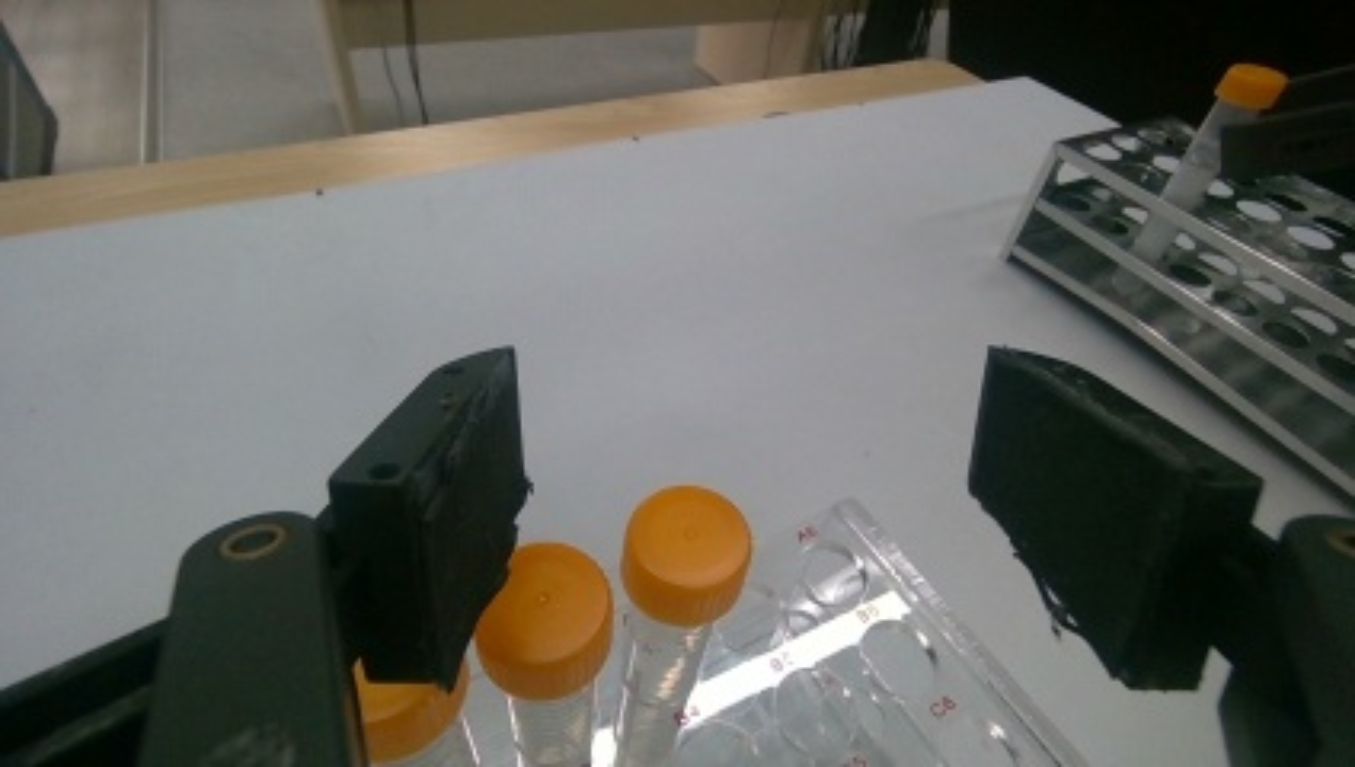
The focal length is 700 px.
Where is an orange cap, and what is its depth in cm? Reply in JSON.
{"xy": [688, 538], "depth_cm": 11.2}
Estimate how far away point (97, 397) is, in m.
0.273
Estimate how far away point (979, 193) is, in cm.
46.0
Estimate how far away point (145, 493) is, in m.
0.245
